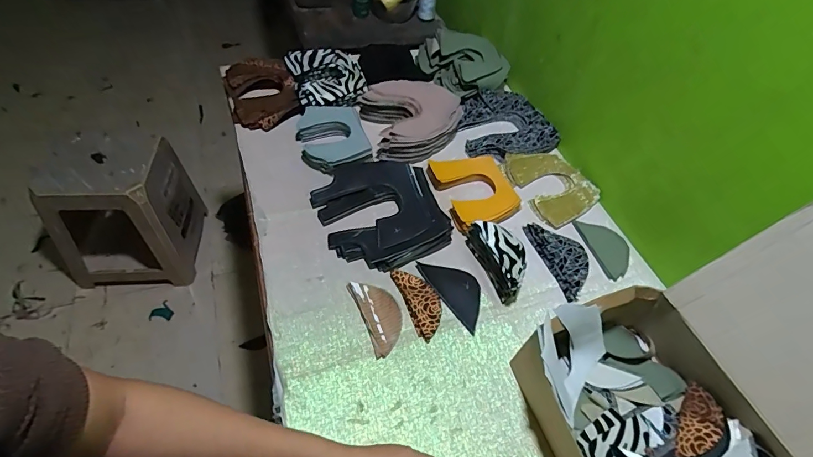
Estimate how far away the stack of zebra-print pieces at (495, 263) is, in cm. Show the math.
Edges: (470, 224), (516, 300)
Physical span ~ 13.5 cm
Span in pixels = sqrt((516 - 470)**2 + (300 - 224)**2) = 89 px
Focal length ~ 430 px
Depth = focal length * physical span / span in pixels = 430 * 13.5 / 89 = 65.2 cm
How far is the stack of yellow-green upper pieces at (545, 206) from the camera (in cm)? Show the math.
Edges: (506, 154), (572, 220)
Physical span ~ 17.4 cm
Span in pixels = sqrt((572 - 506)**2 + (220 - 154)**2) = 93 px
Depth = focal length * physical span / span in pixels = 430 * 17.4 / 93 = 80.5 cm
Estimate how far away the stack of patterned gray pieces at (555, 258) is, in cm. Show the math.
Edges: (528, 223), (576, 300)
Physical span ~ 14.8 cm
Span in pixels = sqrt((576 - 528)**2 + (300 - 223)**2) = 91 px
Depth = focal length * physical span / span in pixels = 430 * 14.8 / 91 = 69.9 cm
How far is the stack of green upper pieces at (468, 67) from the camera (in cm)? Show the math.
Edges: (425, 39), (503, 85)
Physical span ~ 20.1 cm
Span in pixels = sqrt((503 - 425)**2 + (85 - 39)**2) = 91 px
Depth = focal length * physical span / span in pixels = 430 * 20.1 / 91 = 95.0 cm
